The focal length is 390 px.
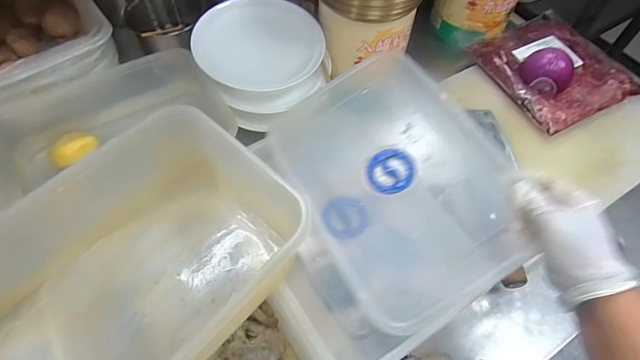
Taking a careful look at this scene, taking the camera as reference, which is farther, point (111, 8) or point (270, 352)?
point (111, 8)

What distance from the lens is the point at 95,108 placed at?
616 mm

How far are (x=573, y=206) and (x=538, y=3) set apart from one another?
0.691m

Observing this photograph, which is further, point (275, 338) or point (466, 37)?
point (466, 37)

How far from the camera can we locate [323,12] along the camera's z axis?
1.943 ft

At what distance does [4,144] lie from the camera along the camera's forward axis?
53.4 cm

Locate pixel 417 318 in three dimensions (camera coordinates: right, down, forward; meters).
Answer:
(0.099, 0.140, 0.394)

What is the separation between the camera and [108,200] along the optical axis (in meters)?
0.430

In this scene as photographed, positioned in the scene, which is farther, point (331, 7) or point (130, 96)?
point (130, 96)

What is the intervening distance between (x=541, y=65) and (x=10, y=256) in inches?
30.85

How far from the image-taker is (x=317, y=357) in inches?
15.05

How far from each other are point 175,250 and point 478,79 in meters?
0.584

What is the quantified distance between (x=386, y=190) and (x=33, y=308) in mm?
389

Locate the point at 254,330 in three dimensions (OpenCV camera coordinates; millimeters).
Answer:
(-76, 175, 451)

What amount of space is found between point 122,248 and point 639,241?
70.3cm

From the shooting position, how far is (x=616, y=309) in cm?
30.5

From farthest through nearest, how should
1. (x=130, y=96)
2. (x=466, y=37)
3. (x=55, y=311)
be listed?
(x=466, y=37)
(x=130, y=96)
(x=55, y=311)

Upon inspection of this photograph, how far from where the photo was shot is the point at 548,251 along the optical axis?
35.7 centimetres

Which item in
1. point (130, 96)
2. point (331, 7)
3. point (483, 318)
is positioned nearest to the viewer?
point (483, 318)

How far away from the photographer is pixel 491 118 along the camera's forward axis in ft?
2.160

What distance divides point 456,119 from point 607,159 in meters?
0.359

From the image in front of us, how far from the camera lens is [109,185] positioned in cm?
42.3

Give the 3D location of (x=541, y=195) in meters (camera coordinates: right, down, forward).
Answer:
(0.215, 0.015, 0.376)
